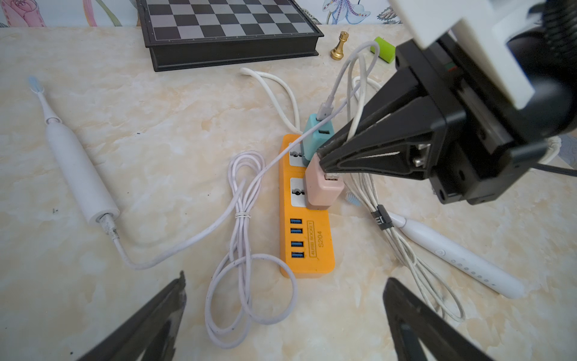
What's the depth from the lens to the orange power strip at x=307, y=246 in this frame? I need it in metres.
0.194 meters.
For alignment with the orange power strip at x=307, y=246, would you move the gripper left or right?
Right.
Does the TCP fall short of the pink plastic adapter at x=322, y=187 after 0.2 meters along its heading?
No.
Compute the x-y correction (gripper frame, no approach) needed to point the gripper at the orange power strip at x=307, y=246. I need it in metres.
Right 0.021 meters, down 0.056 meters.
